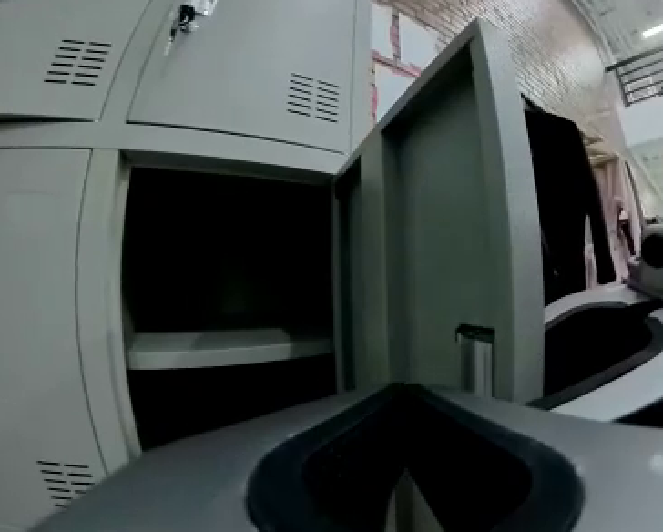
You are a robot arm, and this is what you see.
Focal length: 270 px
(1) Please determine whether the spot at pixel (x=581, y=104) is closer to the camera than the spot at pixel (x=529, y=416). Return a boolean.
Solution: false
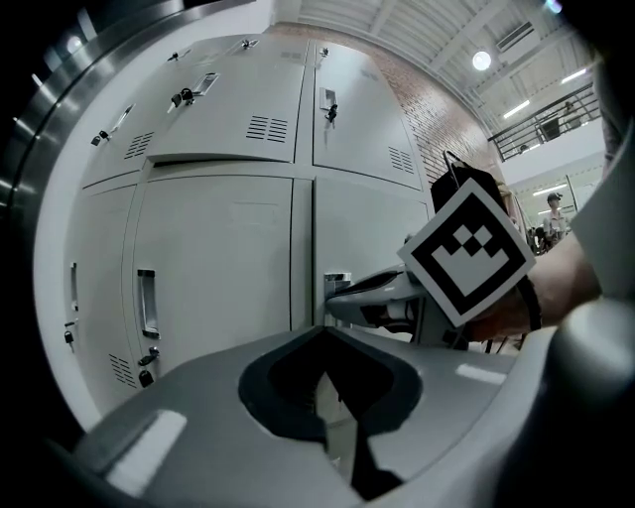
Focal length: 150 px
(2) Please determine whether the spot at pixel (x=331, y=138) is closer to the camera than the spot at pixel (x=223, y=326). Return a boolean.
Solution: false
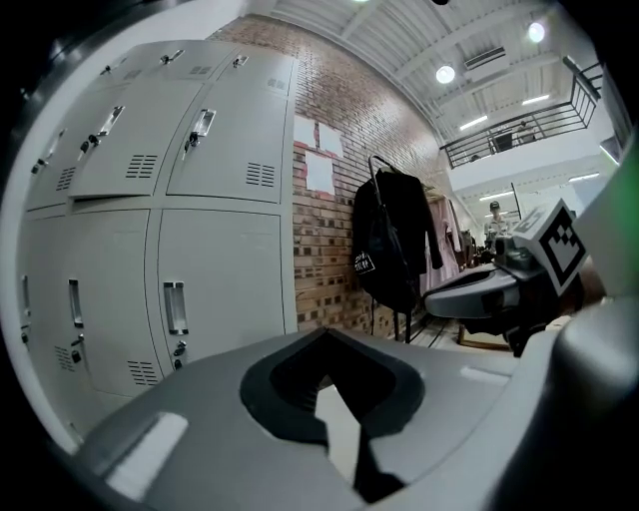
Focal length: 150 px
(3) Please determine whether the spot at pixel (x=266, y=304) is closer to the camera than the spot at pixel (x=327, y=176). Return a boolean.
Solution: true
